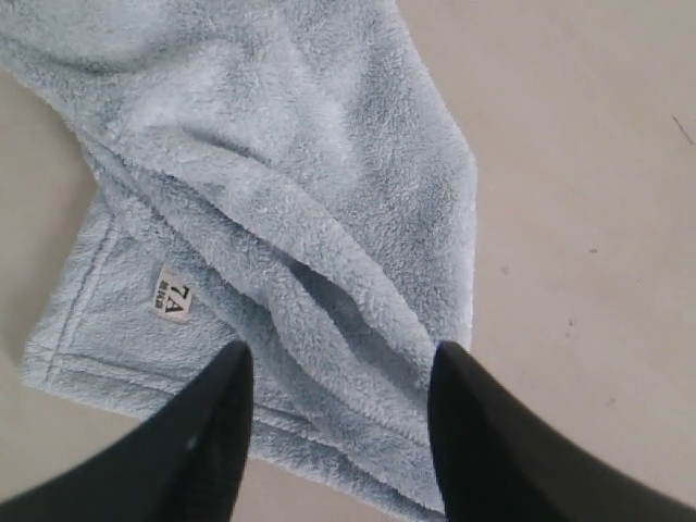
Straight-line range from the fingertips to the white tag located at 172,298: 18.0 centimetres.
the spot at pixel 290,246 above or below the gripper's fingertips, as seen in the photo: Above.
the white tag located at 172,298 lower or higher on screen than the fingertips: Higher.
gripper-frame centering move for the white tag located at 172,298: Left by 8.7 centimetres; down by 5.4 centimetres.
